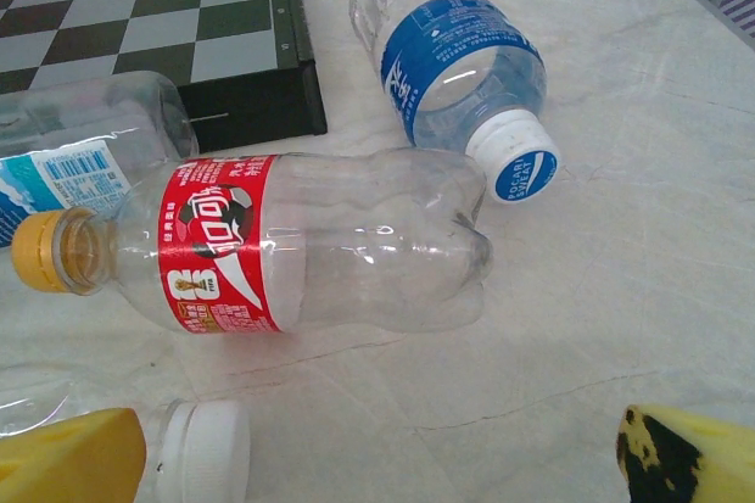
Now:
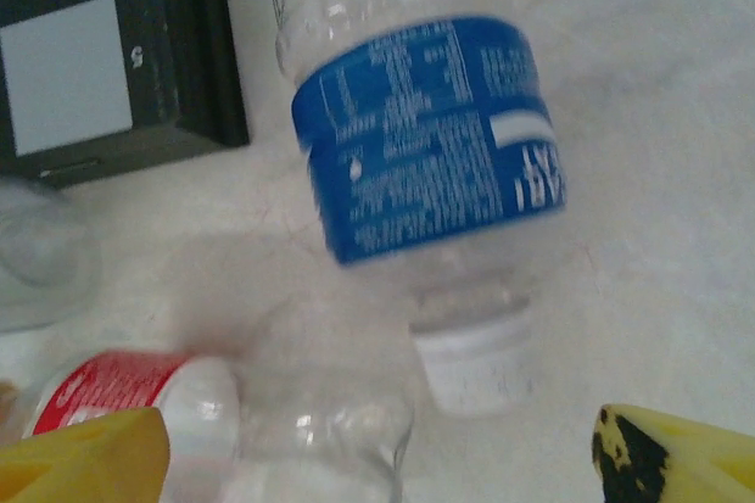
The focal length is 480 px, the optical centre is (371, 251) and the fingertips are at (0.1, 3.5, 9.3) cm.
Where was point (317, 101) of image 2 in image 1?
[409, 23]
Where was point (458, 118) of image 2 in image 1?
[486, 12]
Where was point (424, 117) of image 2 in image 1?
[470, 11]
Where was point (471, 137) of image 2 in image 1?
[494, 17]
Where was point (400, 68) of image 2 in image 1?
[455, 0]
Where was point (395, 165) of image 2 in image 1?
[458, 24]
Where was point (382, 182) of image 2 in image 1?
[451, 30]
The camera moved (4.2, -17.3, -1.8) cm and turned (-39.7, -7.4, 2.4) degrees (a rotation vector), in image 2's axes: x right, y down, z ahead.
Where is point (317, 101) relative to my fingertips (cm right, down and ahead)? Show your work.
Match in image 1: (409, 23)
Lens distortion: small
With the camera's turn undone = (409, 23) rotated by (39.7, 7.4, -2.4) degrees = (525, -820)
Shift in y = -820 − 101 = -921 px
Pixels from centre = -820 − 251 = -1071 px
Depth = (focal length × move down − pixels from centre × move ahead) / shift = (480 × (-17.3) − (-1071) × (-1.8)) / (-921) = (-8304 − 1927.8) / (-921) = -10231.8 / (-921) = 11.1 cm
Right of the camera = (x − centre x) × depth / focal length = (317 − 371) × 11.1 / 480 = -1.2 cm
Down from the camera = (y − centre y) × depth / focal length = (101 − 251) × 11.1 / 480 = -3.5 cm
From the fingertips = (right, down, depth) − fingertips = (-1.2, -3.5, 11.1) − (0.1, 3.5, 9.3) = (-1.3, -7.0, 1.8) cm
Between the fingers? no
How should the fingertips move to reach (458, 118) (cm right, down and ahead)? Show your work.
Match in image 1: (486, 12)
Lens distortion: small
With the camera's turn undone = (486, 12) rotated by (39.7, 7.4, -2.4) degrees = (721, -932)
Shift in y = -932 − 118 = -1050 px
Pixels from centre = -932 − 251 = -1183 px
Depth = (focal length × move down − pixels from centre × move ahead) / shift = (480 × (-17.3) − (-1183) × (-1.8)) / (-1050) = (-8304 − 2129.4) / (-1050) = -10433.4 / (-1050) = 9.9 cm
Right of the camera = (x − centre x) × depth / focal length = (458 − 371) × 9.9 / 480 = 1.8 cm
Down from the camera = (y − centre y) × depth / focal length = (118 − 251) × 9.9 / 480 = -2.7 cm
From the fingertips = (right, down, depth) − fingertips = (1.8, -2.7, 9.9) − (0.1, 3.5, 9.3) = (1.7, -6.2, 0.6) cm
Between the fingers? no
